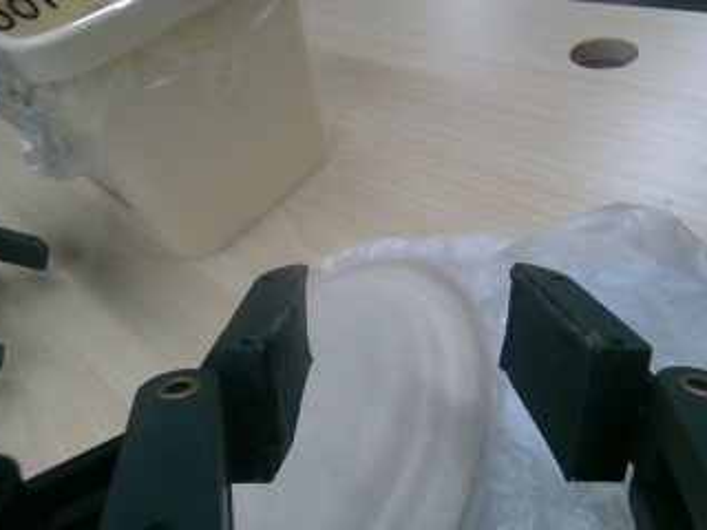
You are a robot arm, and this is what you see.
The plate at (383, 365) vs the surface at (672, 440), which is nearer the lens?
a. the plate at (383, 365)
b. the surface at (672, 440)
b
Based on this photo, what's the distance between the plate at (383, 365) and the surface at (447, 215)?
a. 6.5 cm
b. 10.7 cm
b
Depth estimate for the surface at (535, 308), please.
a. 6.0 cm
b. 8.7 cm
b
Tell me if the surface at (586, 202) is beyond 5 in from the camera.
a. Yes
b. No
a
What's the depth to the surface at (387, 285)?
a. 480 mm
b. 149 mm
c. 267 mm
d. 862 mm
c
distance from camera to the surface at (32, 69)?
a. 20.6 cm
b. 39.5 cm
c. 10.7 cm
a
